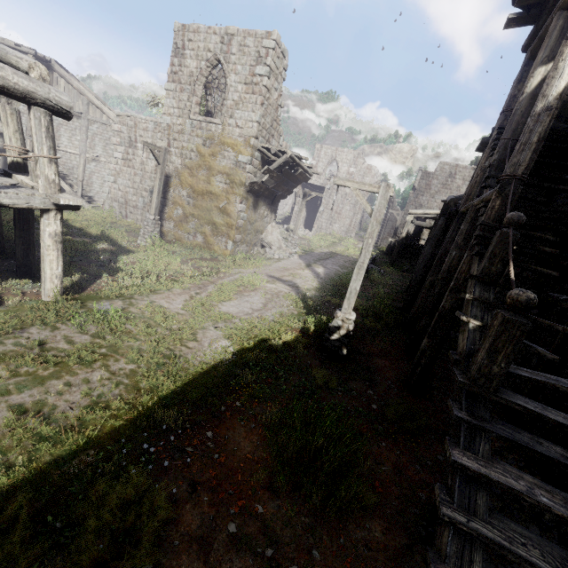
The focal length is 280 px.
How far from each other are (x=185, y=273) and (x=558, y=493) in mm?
11668

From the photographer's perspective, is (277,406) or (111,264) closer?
(277,406)

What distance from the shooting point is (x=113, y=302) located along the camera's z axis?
769 centimetres

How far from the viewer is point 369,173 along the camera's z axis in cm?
3556

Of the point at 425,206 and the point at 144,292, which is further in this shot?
the point at 425,206

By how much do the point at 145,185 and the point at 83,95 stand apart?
35.8 feet

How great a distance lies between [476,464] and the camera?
10.3 ft

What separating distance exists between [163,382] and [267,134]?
15.1 m

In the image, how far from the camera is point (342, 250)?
27094mm

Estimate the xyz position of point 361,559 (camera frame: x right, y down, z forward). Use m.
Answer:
(0.89, 3.15, 3.24)

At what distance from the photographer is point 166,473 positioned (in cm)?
372

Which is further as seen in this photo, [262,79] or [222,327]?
[262,79]

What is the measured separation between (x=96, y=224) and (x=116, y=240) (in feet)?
15.4

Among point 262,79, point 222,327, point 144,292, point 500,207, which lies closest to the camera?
point 500,207

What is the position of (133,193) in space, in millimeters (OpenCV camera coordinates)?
(-10213, -6176, 19281)

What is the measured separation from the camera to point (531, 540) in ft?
9.19

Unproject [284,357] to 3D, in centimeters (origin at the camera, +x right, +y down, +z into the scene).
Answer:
(1, 186, 722)

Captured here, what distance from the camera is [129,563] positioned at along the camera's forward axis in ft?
8.59

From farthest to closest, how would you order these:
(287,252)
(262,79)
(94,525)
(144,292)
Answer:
(287,252) > (262,79) > (144,292) > (94,525)

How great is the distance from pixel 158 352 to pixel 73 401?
1830 mm

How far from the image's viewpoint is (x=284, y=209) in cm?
6981

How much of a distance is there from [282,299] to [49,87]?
872cm

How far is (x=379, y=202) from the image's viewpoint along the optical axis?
23.8 ft
